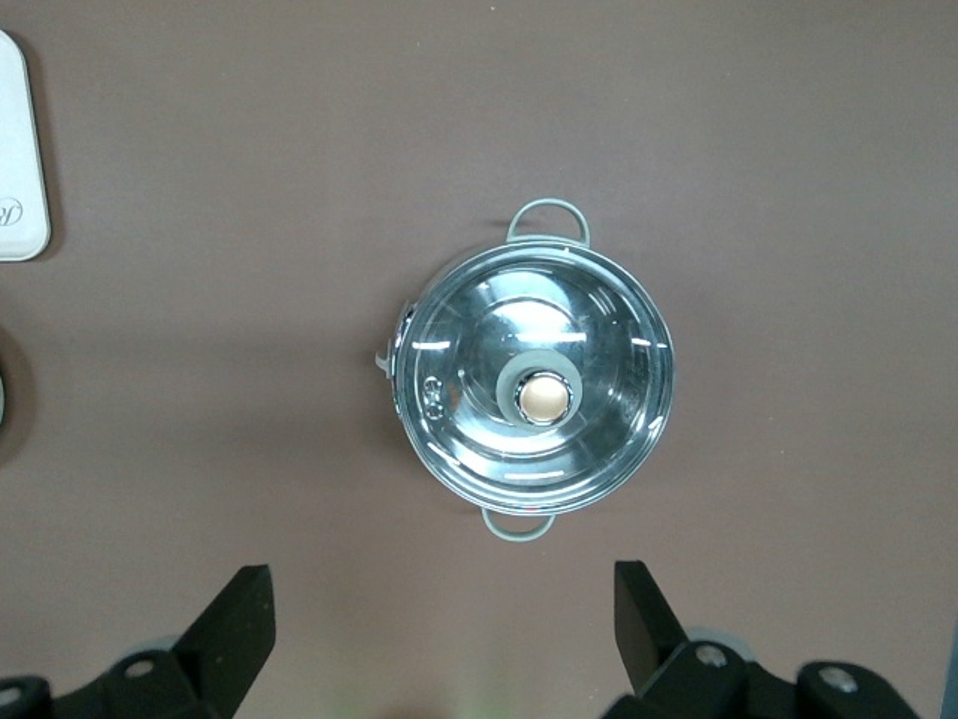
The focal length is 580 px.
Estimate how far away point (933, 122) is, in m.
0.60
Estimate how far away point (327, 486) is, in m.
0.65
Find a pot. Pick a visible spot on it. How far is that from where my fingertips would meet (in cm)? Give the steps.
Where the fingertips would meet: at (444, 573), depth ≈ 16.4 cm
Pot: at (532, 382), depth ≈ 45.1 cm
Ahead = object depth − fingertip depth = 45.1 − 16.4 = 28.7 cm
Right of the fingertips ≈ 4.9 cm
Down from the fingertips ≈ -4.4 cm
Distance = √(ahead² + right² + down²) = √(28.7² + 4.9² + (-4.4)²) = 29.4 cm
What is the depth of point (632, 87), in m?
0.59
